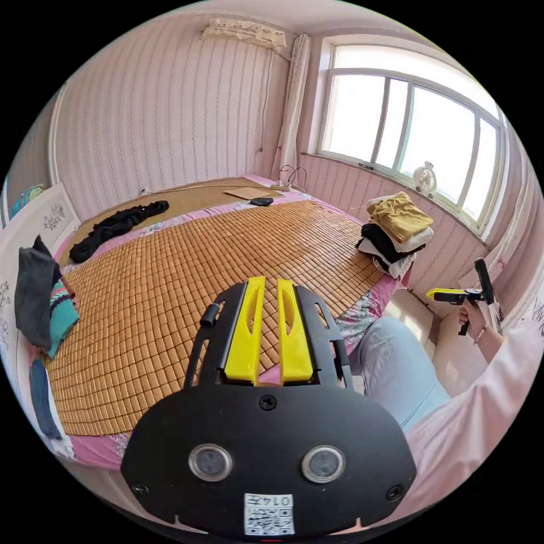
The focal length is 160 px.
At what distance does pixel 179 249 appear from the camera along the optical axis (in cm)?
61.6

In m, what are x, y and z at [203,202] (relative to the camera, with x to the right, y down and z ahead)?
(-0.521, -0.550, 1.028)

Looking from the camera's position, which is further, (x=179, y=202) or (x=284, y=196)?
(x=284, y=196)

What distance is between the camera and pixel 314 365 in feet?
0.21

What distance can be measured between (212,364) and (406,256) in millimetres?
846

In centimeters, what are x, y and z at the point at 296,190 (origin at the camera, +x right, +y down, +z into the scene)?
(21.9, -86.9, 144.1)

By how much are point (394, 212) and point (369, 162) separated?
4.541 feet

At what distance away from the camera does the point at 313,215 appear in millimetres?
1026

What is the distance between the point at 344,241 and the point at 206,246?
68.9 cm

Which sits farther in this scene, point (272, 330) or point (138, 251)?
point (138, 251)

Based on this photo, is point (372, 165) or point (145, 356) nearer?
point (145, 356)

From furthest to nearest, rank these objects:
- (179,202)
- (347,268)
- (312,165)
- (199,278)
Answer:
(312,165)
(179,202)
(347,268)
(199,278)

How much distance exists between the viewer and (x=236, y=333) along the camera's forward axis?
0.08m

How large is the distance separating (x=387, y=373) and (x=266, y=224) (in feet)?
2.69

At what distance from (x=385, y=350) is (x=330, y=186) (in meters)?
1.88

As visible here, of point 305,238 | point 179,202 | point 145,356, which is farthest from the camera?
point 179,202

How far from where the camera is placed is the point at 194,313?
0.41m

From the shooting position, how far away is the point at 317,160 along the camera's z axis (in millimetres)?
1624

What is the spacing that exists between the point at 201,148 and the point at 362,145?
186.1cm

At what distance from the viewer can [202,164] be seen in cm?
141.6

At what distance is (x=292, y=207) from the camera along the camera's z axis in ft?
3.58

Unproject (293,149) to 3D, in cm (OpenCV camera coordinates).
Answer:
(24.9, -166.6, 166.9)

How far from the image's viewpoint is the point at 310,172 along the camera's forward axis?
175.9cm
